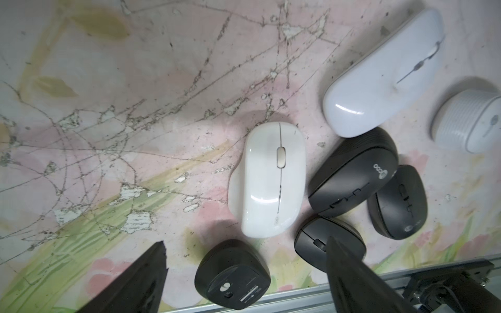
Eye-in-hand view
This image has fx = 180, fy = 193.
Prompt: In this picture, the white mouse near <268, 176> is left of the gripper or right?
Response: Hmm, right.

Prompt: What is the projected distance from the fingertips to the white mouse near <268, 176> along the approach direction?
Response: 5.4cm ahead.

